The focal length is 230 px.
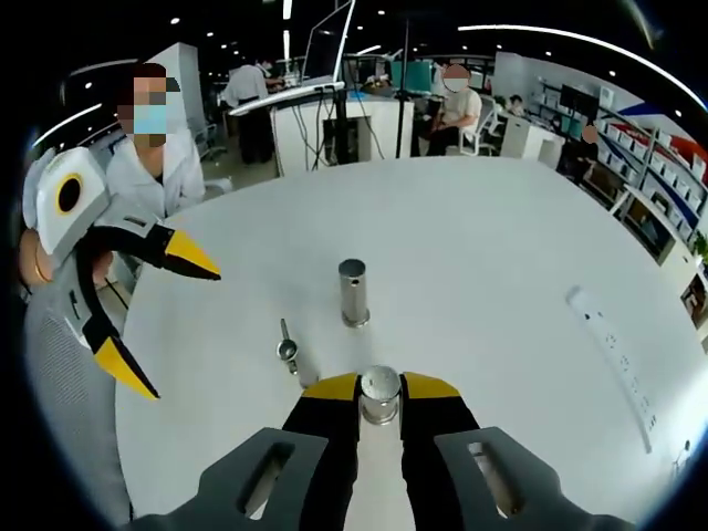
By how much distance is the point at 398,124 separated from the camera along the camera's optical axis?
1.521 metres

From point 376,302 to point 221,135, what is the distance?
14.933ft

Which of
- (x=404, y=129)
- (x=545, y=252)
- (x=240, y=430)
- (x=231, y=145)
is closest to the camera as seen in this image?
(x=240, y=430)

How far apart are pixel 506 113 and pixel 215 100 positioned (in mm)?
4686

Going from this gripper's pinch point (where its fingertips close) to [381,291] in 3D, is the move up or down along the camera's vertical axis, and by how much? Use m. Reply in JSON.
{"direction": "up", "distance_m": 0.040}

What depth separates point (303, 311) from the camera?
0.216 m

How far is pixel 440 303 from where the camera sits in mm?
223

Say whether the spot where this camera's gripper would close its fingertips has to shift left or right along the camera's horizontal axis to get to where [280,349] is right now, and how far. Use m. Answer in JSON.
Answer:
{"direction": "left", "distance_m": 0.055}

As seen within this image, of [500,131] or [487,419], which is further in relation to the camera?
[500,131]

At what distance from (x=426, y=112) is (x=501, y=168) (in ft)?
6.546

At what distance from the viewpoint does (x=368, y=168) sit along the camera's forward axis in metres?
0.450

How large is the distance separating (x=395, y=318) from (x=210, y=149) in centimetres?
418.6

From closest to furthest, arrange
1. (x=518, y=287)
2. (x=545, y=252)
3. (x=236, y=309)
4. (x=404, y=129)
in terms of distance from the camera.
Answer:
(x=236, y=309) < (x=518, y=287) < (x=545, y=252) < (x=404, y=129)

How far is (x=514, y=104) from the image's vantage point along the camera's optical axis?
109.55 inches

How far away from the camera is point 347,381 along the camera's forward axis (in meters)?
0.099

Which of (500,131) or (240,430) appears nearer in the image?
(240,430)

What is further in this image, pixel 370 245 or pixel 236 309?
pixel 370 245

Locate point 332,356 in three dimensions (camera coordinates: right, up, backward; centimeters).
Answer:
(-3.0, -7.2, -18.5)

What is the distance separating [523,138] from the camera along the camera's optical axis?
2.219 m

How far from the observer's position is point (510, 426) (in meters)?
0.133

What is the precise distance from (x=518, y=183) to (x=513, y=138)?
9.727 ft

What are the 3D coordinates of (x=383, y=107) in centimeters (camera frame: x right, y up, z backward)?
(12.0, 130.0, -155.0)

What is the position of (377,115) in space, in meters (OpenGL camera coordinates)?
(0.077, 1.255, -1.606)

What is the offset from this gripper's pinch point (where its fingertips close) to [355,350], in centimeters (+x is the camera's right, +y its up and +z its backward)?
(-1.5, -0.6, -6.4)

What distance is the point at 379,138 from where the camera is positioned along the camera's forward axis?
1764 millimetres

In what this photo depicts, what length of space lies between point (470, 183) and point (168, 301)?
0.553 m

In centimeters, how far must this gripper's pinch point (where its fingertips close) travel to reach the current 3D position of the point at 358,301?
7.2
